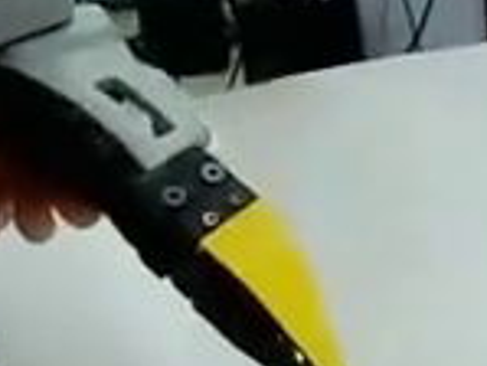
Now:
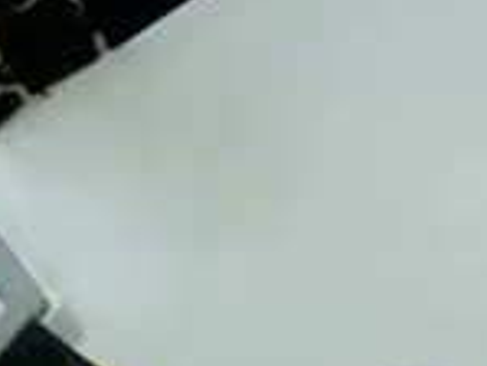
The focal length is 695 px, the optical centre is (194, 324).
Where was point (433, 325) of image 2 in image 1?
out of view
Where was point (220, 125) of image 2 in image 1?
[348, 194]
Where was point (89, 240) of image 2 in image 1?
hidden
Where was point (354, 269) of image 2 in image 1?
out of view
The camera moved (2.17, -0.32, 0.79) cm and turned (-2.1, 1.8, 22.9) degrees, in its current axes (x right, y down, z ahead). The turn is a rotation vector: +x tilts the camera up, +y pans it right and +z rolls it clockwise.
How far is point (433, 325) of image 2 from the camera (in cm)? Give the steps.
In image 1: out of view, so can't triangulate
Estimated depth ≈ 18.8 cm
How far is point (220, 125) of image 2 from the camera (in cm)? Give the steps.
In image 1: (348, 194)
Lens distortion: too large to triangulate
Estimated depth ≈ 35.5 cm
